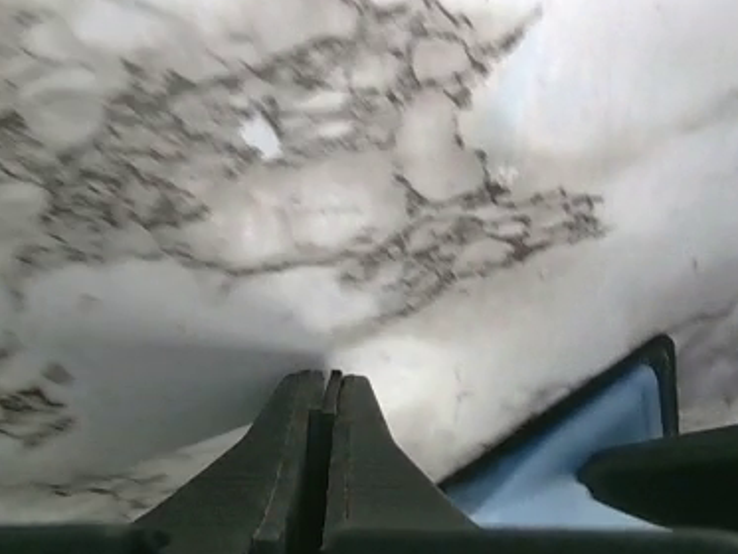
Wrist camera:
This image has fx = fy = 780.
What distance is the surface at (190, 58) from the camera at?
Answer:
The distance from the camera to the surface at (190, 58) is 0.114m.
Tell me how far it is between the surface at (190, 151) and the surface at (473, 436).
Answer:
The distance of the surface at (190, 151) from the surface at (473, 436) is about 0.103m.
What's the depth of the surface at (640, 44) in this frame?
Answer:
The scene depth at the surface at (640, 44) is 0.162m.
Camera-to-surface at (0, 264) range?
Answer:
From where the picture was taken, the surface at (0, 264) is about 0.112m away.
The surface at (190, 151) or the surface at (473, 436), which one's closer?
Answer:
Of the surface at (190, 151) and the surface at (473, 436), the one nearer the lens is the surface at (190, 151).
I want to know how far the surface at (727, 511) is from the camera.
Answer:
The camera's distance to the surface at (727, 511) comes out to 0.188m.
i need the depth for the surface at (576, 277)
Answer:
The surface at (576, 277) appears at a camera distance of 0.183m.
